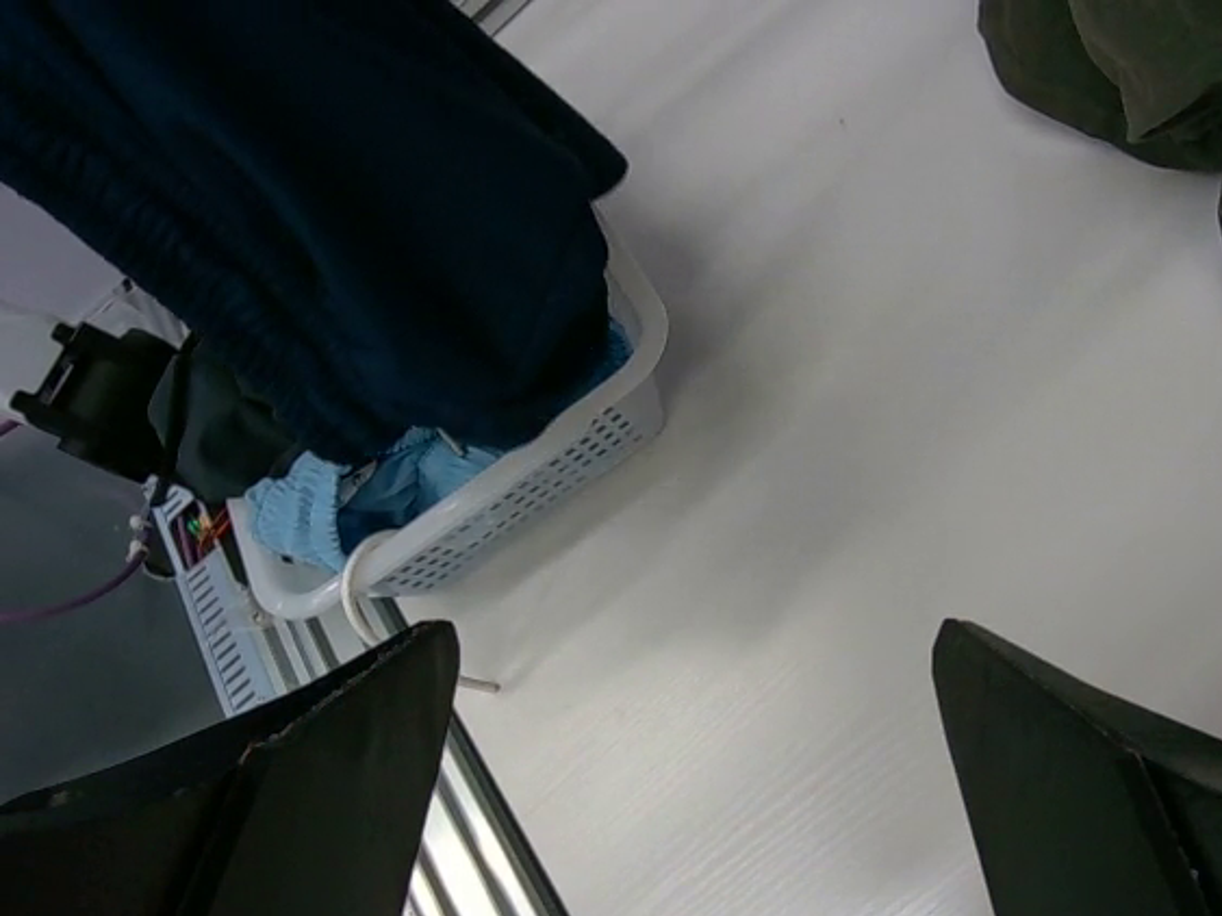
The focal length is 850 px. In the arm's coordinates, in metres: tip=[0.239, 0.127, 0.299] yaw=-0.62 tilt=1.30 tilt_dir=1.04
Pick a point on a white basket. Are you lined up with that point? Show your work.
White basket: pixel (522, 489)
Spot straight below the gripper: (898, 803)
Offset right in the picture ≈ -0.174 m
Offset up in the picture ≈ 0.163 m
Picture right, in the arm's axes = (cos(yaw), sin(yaw)) = (cos(-0.62), sin(-0.62)) = (0.814, -0.581)
Picture up, in the arm's axes = (-sin(yaw), cos(yaw)) = (0.581, 0.814)
Move = offset right × picture right + offset up × picture up = -0.174 × (0.814, -0.581) + 0.163 × (0.581, 0.814) = (-0.047, 0.234) m
Target = tip + move = (0.239, 0.127) + (-0.047, 0.234) = (0.192, 0.361) m
Length of the move = √((-0.047)² + 0.234²) = 0.239 m
Lined up (within 0.02 m)? 0.239 ≥ 0.02, so no
